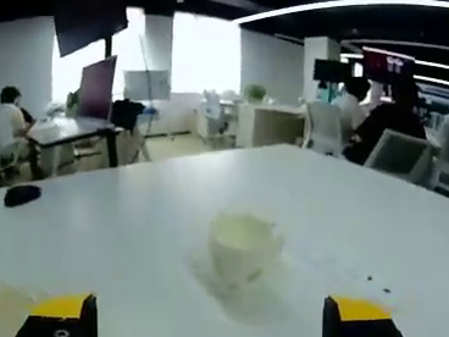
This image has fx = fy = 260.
Q1. Tell me how wide the thin white paper cup is. (in centimetres) Round it.
A1. 8

Q2. Camera-to-thin white paper cup range? (in centimetres) Round it.
A2. 27

